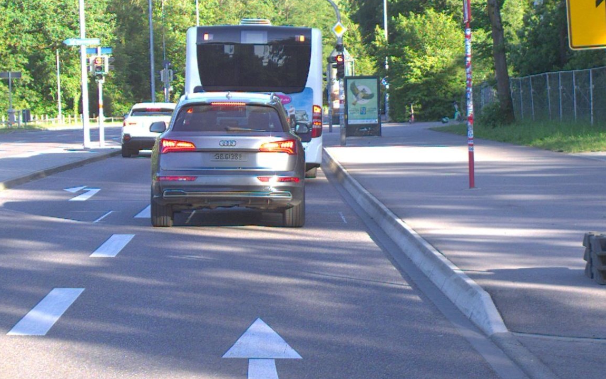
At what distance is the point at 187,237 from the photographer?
2018 cm

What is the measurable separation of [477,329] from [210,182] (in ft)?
29.3

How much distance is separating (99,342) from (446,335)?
7.70ft

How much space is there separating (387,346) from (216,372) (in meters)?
1.63

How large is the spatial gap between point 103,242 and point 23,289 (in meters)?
4.70

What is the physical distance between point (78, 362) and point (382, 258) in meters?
7.50

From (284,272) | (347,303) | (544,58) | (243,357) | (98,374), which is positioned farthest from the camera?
(544,58)

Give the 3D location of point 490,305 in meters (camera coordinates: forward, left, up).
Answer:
(12.73, -1.32, -0.81)

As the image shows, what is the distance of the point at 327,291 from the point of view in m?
14.8

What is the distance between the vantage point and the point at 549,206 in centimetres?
2193

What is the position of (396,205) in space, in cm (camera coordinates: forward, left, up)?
(2355, -121, -21)

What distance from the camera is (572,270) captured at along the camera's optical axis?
14.4 m

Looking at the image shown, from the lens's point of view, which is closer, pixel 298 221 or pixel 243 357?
pixel 243 357

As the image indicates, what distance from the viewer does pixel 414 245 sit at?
19.1 metres

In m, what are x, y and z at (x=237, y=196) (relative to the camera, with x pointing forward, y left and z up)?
(21.02, 0.76, -0.09)

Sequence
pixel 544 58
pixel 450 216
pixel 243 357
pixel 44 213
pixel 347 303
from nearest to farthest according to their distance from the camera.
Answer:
pixel 243 357 → pixel 347 303 → pixel 450 216 → pixel 44 213 → pixel 544 58

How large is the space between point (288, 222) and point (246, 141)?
7.04 ft

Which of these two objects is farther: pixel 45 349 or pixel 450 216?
pixel 450 216

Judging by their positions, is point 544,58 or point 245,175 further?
point 544,58

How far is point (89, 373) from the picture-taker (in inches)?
400

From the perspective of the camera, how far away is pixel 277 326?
40.7 feet

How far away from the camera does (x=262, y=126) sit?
2124 cm

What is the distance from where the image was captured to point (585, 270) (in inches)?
567
